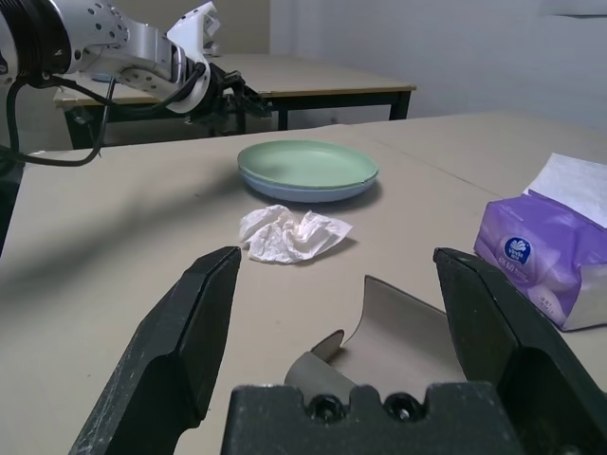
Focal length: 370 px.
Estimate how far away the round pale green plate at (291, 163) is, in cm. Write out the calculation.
True size ≈ 18.8 cm
Opposite edges: (238, 161), (377, 167)
Size in pixels = √((377 - 238)² + (167 - 161)²) = 139 px
Distance = focal length × true size / size in pixels = 370 × 18.8 / 139 = 50.0 cm
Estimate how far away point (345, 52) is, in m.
2.164
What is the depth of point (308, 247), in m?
0.351
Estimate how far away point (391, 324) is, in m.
0.256
